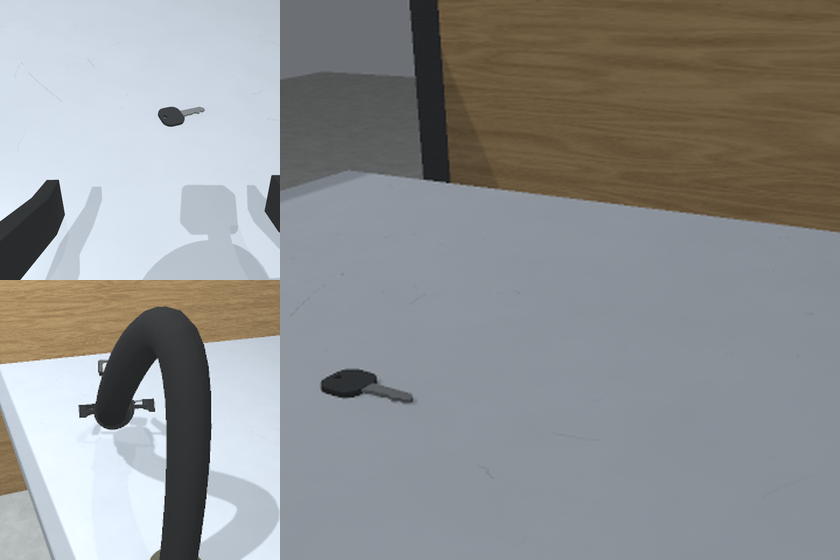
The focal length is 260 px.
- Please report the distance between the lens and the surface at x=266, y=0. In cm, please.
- 52.3 cm
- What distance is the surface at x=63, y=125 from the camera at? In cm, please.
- 23.4 cm
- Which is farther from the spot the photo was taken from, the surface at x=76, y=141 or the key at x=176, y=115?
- the key at x=176, y=115
